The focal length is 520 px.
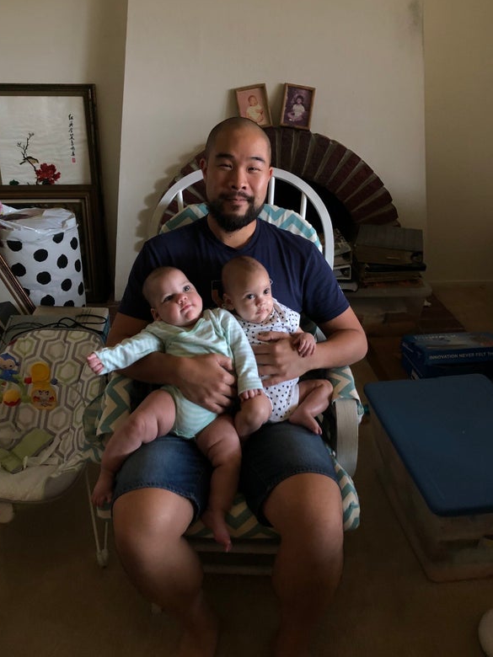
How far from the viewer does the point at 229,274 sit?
50.4 inches

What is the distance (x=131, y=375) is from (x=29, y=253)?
53.2 inches

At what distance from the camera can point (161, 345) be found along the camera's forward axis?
1.33 meters

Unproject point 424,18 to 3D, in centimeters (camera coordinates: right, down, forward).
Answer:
(88, -154, 258)

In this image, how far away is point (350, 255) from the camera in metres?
2.65

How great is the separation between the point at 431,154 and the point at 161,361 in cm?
226

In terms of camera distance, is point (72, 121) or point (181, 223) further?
point (72, 121)

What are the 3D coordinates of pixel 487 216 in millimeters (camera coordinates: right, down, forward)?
(1394, -651, 3025)

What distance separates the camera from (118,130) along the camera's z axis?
8.77ft

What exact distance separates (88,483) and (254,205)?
35.8 inches

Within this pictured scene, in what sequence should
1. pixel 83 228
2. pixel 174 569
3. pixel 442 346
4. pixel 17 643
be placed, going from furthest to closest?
pixel 83 228, pixel 442 346, pixel 17 643, pixel 174 569

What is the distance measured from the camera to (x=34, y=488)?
4.57 feet

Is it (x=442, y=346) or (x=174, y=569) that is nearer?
(x=174, y=569)

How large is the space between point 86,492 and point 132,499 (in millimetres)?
781

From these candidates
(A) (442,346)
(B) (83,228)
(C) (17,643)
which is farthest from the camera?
(B) (83,228)

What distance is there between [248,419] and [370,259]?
1605 millimetres

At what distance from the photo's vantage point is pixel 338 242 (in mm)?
2651

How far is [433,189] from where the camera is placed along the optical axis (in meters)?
2.94

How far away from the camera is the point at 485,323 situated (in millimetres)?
2839

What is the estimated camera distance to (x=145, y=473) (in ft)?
3.77

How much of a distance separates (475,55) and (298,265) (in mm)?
2020

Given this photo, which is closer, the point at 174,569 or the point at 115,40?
the point at 174,569

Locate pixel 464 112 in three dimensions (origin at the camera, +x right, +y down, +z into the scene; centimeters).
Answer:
(116, -115, 278)
